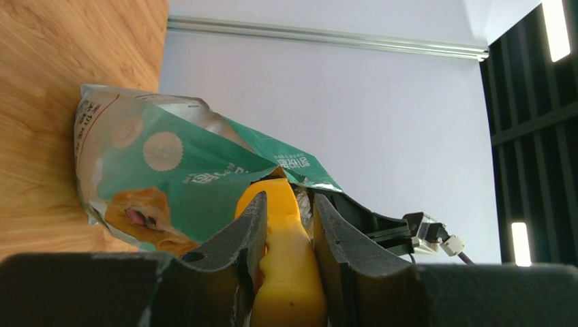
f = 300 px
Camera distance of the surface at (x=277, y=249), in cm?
11.1 cm
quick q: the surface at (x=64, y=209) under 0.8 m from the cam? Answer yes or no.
yes
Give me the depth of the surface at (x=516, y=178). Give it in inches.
78.1 in
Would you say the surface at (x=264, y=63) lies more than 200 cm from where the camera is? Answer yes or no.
no
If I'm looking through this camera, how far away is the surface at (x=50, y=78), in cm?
35.9 cm
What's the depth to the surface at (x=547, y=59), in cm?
181.1 cm
